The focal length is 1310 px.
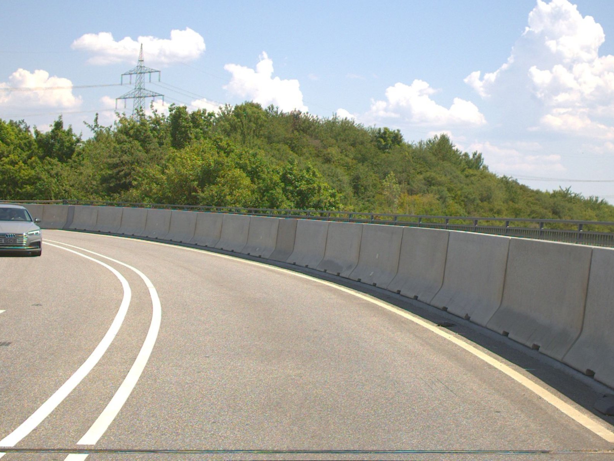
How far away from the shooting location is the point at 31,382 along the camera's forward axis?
11.6 metres

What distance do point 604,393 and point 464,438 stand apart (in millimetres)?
2585

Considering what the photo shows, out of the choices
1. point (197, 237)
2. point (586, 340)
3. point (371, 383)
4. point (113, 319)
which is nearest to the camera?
point (371, 383)

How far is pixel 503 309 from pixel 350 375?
4559 mm

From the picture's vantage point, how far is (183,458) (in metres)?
8.27

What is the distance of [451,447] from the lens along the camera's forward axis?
8.75 meters

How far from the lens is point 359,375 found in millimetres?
12394

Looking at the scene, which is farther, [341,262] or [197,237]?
[197,237]

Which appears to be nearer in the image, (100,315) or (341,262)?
(100,315)

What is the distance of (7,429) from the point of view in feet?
30.3

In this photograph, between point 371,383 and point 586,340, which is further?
point 586,340

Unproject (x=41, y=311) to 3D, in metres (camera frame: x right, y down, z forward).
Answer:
(-3.75, 1.14, 18.62)

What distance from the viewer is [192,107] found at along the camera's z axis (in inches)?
2913

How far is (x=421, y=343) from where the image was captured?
15.3m

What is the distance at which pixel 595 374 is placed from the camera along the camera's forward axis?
38.1 feet

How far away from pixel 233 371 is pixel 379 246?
13.6 m

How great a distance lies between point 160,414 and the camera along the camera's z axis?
10006 millimetres

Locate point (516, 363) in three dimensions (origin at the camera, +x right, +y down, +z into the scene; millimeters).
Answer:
(2158, 1358, 13525)

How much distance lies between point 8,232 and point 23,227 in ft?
1.55

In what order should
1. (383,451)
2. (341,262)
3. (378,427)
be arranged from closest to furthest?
(383,451)
(378,427)
(341,262)

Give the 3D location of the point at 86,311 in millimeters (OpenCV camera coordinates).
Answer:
(-3138, 1141, 18757)

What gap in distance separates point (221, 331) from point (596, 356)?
5.62 m

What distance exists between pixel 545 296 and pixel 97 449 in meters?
7.28
